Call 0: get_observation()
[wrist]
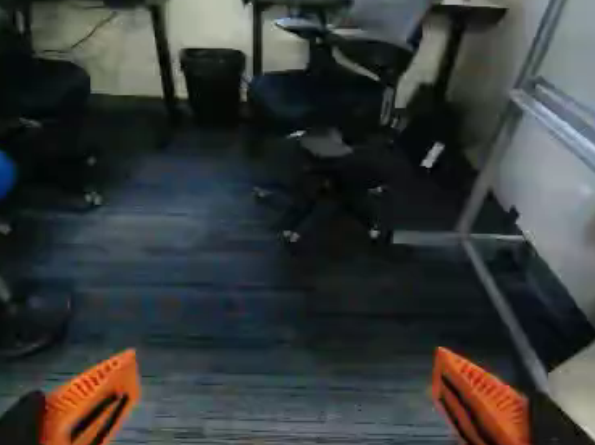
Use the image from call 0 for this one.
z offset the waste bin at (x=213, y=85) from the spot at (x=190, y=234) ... 0.8 meters
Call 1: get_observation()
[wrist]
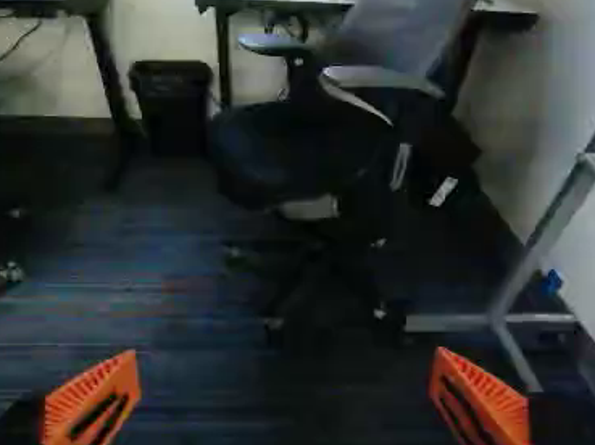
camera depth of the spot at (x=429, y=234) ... 1.7 meters
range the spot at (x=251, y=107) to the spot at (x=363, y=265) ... 0.7 meters
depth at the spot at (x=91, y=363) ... 1.1 meters
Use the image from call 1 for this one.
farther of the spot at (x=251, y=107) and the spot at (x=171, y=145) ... the spot at (x=171, y=145)
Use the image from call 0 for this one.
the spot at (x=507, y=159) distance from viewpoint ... 1.9 meters
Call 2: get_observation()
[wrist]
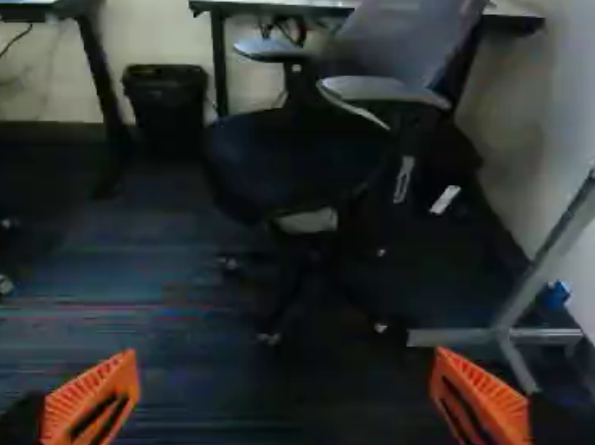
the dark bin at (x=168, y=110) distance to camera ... 1.9 meters
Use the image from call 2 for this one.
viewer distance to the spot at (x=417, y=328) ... 1.3 meters
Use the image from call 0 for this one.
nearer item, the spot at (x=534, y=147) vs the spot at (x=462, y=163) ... the spot at (x=534, y=147)
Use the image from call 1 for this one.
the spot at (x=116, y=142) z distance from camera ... 2.1 meters
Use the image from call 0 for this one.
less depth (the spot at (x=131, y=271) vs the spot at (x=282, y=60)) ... the spot at (x=131, y=271)
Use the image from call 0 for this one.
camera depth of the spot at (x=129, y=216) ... 1.7 meters
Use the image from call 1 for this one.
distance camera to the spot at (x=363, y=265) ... 1.5 meters
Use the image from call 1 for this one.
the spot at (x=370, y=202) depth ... 1.0 meters
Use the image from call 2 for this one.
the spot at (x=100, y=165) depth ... 1.9 meters
